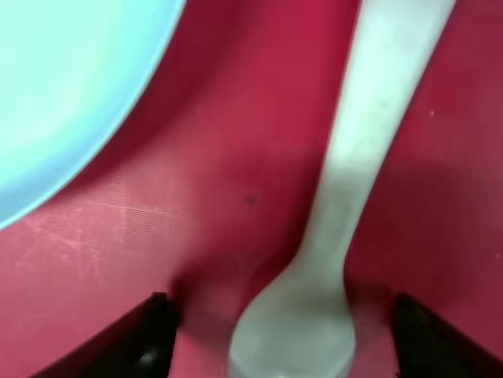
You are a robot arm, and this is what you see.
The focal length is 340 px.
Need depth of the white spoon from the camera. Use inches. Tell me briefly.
That's 3.8 in.
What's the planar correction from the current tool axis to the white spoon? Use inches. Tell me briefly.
Shift it 0.1 in right and 0.3 in down.
